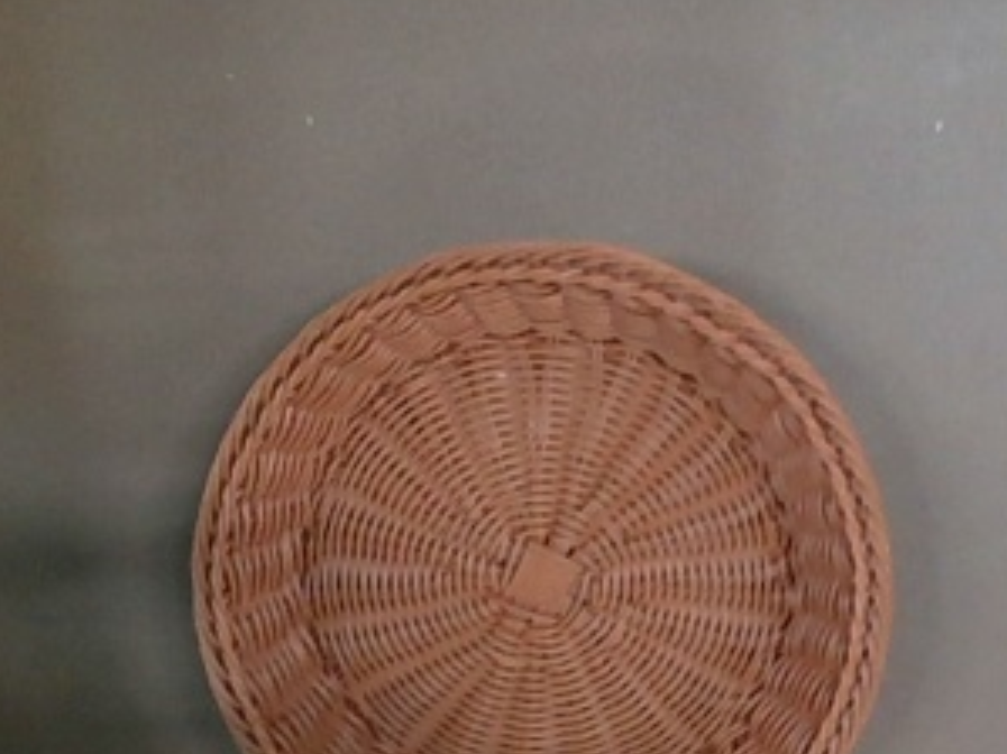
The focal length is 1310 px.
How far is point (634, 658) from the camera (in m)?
0.593
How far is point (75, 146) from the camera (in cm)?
56.7
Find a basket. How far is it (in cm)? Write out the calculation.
Location: (543, 543)
Opposite edges: (195, 606), (887, 559)
Size in the image = √((887 − 195)² + (606 − 559)²) = 694 px
Physical size ≈ 29.1 cm
Depth = focal length × physical size ÷ size in the image = 1310 × 29.1 ÷ 694 = 54.9 cm
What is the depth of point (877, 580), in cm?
53.5
